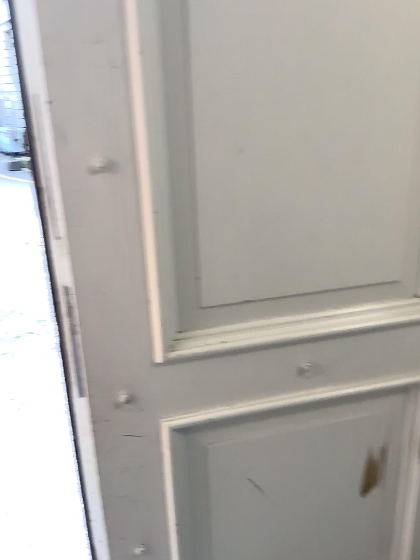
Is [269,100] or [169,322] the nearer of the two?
[269,100]

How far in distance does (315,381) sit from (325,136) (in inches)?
18.3

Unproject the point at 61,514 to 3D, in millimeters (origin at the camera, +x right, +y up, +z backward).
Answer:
(-601, -945, -2134)

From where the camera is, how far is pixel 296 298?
3.19 feet

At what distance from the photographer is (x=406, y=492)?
120cm

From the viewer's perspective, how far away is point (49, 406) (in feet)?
9.47

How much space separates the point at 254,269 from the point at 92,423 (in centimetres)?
40

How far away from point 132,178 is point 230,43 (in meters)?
0.25

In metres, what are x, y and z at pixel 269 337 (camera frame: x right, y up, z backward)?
(0.11, -0.10, -0.95)

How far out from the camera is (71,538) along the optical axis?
1.97m

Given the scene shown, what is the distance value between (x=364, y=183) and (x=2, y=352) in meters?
3.16

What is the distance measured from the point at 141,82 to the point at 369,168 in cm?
42

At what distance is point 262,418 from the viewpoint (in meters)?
1.04

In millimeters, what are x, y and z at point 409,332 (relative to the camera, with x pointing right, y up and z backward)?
(397, -105, -1041)

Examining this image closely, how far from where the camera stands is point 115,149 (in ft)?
2.57

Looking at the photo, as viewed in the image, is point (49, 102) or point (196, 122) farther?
point (196, 122)

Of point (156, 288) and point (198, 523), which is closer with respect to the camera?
point (156, 288)

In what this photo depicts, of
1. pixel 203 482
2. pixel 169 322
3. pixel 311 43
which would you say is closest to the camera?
pixel 311 43

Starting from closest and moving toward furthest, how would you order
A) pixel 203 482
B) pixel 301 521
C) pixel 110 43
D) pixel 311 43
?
1. pixel 110 43
2. pixel 311 43
3. pixel 203 482
4. pixel 301 521

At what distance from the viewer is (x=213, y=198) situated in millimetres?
854

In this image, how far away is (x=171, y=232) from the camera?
2.83ft

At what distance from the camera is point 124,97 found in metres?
0.76

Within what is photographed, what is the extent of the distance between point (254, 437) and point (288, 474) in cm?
13
